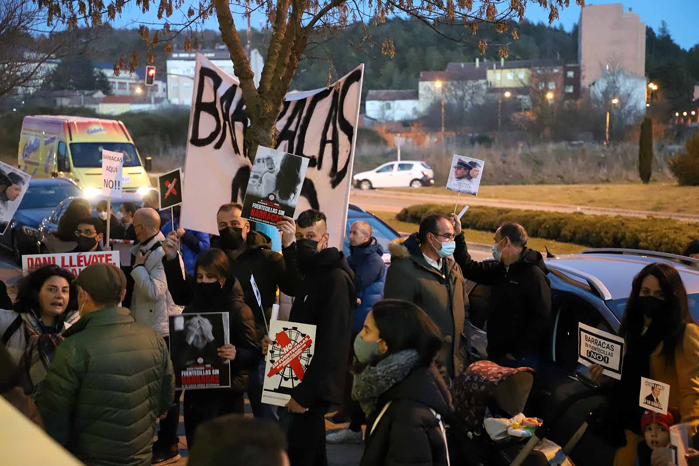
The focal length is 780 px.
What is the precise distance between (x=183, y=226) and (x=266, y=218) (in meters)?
1.39

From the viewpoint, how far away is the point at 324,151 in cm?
709

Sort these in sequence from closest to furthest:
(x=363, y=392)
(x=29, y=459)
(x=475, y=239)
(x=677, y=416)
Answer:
(x=29, y=459)
(x=363, y=392)
(x=677, y=416)
(x=475, y=239)

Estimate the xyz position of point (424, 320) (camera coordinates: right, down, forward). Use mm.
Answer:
(317, 370, 3318)

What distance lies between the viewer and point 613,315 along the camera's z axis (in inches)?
203

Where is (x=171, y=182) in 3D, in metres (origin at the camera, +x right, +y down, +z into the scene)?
(-1.74, -0.50, 7.69)

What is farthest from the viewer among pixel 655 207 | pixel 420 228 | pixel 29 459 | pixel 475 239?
pixel 655 207

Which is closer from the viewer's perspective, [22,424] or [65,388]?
[22,424]

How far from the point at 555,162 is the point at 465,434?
45036mm

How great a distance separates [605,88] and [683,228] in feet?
219

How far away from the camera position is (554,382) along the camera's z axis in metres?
5.41

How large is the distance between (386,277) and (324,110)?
2130 mm

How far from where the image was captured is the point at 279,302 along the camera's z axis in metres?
6.29

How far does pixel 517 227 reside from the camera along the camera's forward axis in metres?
5.95

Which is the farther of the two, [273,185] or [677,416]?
[273,185]

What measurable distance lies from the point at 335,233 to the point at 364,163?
52373 millimetres

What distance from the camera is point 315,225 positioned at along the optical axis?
200 inches

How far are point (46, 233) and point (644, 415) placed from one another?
1076 cm

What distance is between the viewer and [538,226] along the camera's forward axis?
2003 centimetres

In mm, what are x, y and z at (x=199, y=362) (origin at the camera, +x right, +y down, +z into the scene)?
(-921, 796, 4832)

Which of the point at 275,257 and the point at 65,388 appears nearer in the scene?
the point at 65,388

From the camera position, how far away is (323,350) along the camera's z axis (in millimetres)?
4582

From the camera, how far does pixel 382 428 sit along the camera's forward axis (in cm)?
312
